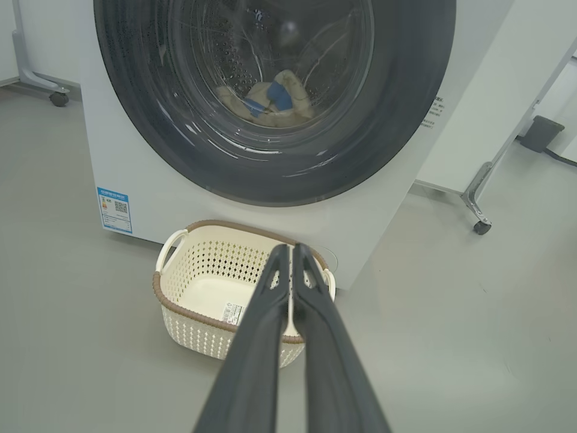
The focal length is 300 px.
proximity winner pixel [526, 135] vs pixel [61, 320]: pixel [61, 320]
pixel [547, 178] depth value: 2059 millimetres
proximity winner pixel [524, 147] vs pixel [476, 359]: pixel [476, 359]
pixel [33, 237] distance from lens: 610 millimetres
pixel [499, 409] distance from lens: 560 millimetres
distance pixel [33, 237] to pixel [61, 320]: 235 millimetres
